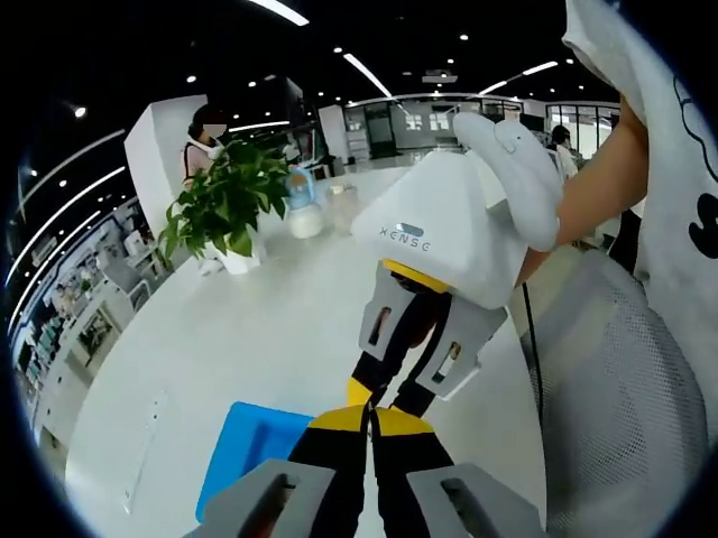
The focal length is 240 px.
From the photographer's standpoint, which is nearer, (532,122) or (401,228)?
(401,228)

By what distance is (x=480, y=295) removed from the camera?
8.4 cm

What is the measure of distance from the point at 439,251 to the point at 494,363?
0.260m

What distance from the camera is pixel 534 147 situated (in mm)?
56

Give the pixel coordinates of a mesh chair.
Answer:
(628, 393)

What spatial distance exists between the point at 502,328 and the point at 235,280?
2.070 feet

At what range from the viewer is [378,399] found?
0.547 ft

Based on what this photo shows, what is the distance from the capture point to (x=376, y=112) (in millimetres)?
4482

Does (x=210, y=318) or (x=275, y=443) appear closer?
(x=275, y=443)

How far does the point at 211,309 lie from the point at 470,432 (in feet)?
1.907

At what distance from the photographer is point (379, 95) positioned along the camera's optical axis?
420.5cm

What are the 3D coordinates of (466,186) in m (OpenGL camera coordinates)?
(0.034, 0.037, -0.074)

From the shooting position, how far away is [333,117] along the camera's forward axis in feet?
14.665

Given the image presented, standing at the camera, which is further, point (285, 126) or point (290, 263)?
point (285, 126)

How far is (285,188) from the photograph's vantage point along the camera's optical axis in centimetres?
56.3

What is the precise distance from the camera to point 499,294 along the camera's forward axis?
0.282ft

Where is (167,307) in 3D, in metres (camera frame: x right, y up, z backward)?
(-0.655, -0.058, -0.550)

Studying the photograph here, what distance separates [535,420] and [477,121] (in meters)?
0.287

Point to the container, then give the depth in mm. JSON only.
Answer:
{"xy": [254, 453], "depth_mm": 213}
